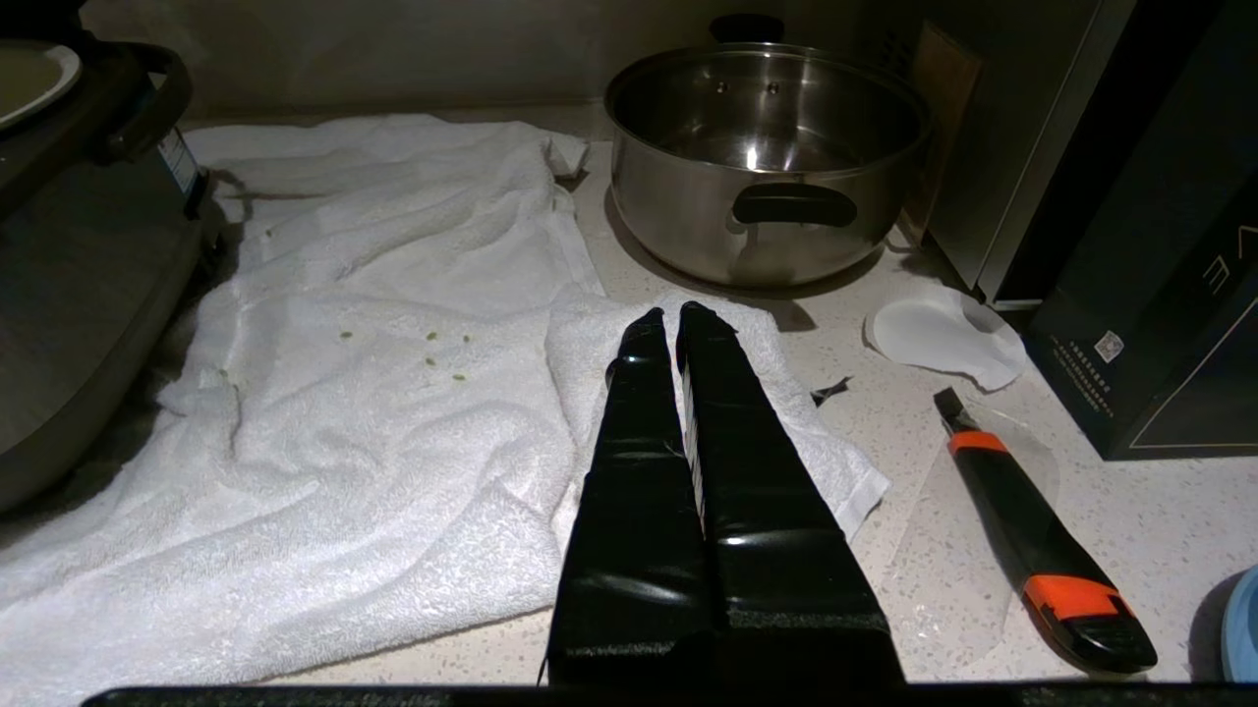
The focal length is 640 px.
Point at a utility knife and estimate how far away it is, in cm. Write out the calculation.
Location: (1041, 550)
Edge pixels: (1002, 564), (1060, 519)
Apparent span = √((1060 - 1002)² + (564 - 519)²) = 73 px
Physical span ≈ 3.8 cm
Distance from the camera = focal length · physical span / apparent span = 640 · 3.8 / 73 = 33.3 cm
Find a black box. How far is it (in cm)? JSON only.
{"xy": [1161, 294], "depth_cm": 36.2}
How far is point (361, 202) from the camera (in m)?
0.560
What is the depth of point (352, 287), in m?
0.497
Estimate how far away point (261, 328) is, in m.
0.459
